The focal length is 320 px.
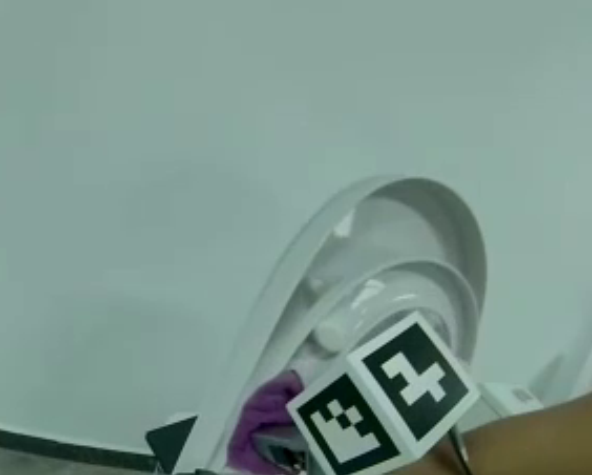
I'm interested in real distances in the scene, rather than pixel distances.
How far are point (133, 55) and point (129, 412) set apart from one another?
81.3 cm

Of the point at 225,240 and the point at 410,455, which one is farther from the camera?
the point at 225,240

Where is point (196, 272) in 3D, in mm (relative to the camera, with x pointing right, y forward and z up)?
(-200, 629, -67)

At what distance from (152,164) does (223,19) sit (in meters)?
0.286

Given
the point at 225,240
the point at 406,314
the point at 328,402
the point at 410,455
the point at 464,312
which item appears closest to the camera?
the point at 410,455

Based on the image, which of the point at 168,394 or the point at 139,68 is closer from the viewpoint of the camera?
the point at 139,68

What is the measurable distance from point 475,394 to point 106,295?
62.9cm

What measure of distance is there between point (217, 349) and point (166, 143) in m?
0.468

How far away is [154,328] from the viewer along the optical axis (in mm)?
625

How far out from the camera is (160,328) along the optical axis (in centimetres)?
63.1

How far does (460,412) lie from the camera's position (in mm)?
163

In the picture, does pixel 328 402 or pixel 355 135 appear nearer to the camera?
pixel 328 402

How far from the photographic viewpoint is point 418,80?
0.706 meters

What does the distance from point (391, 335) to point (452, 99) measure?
74.5cm

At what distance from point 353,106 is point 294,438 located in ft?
2.015

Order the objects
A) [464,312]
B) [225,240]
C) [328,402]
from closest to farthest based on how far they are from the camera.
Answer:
1. [328,402]
2. [464,312]
3. [225,240]

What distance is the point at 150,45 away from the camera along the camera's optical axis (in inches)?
19.07

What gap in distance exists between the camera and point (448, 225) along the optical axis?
0.450m

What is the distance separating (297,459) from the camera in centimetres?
22.4

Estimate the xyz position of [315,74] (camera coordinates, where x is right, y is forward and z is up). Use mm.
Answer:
(49, 615, 306)

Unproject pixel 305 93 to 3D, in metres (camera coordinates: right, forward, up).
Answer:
(0.027, 0.618, 0.270)

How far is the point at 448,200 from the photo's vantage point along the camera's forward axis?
427 millimetres

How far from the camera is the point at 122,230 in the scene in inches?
21.55
